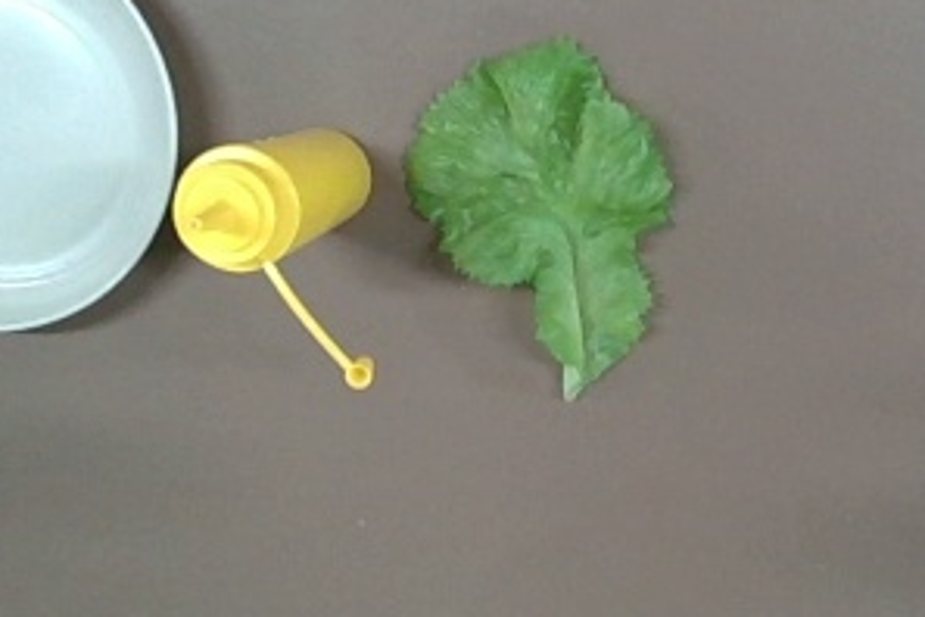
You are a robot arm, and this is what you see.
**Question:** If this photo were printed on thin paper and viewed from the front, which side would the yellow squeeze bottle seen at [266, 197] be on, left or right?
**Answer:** left

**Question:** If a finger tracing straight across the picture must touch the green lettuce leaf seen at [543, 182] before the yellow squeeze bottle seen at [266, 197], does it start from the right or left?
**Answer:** right

